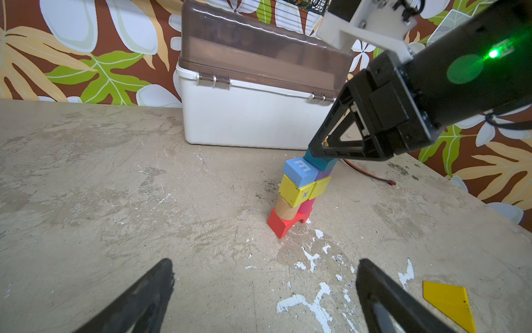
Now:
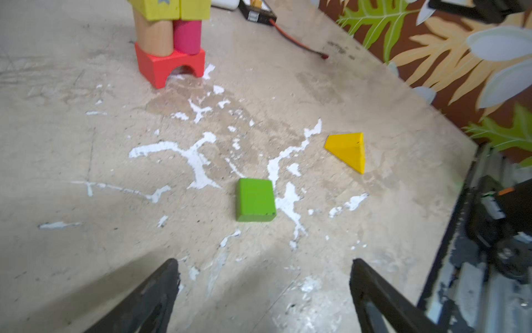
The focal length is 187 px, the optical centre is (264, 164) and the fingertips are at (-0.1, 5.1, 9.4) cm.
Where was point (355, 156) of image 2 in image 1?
[465, 317]
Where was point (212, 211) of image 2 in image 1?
out of view
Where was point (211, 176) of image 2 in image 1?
out of view
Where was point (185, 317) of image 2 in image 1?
out of view
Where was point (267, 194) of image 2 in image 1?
out of view
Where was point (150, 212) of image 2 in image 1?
out of view
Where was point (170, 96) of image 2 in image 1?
[289, 245]
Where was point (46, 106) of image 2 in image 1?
[224, 263]
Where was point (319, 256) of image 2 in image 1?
out of view
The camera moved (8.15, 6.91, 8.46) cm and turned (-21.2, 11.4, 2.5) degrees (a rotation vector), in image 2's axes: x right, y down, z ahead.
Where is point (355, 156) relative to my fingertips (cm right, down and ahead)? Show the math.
Same point in image 1: (465, 317)
Lens distortion: small, but non-square pixels can throw off triangulation
Depth by eye ≈ 22.4 cm
Right of the camera ≈ 10.9 cm
Down from the camera ≈ -0.8 cm
From the fingertips = (right, down, depth) − fingertips = (10.9, -0.8, 22.4) − (-0.1, 5.1, 9.4) = (11.0, -5.9, 13.0) cm
Between the fingers? no
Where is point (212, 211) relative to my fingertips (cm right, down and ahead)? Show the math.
Same point in image 1: out of view, so can't triangulate
Depth by eye ≈ 14.7 cm
Right of the camera ≈ -4.1 cm
Down from the camera ≈ 3.5 cm
From the fingertips = (right, down, depth) − fingertips = (-4.1, 3.5, 14.7) − (-0.1, 5.1, 9.4) = (-4.0, -1.6, 5.3) cm
Between the fingers? no
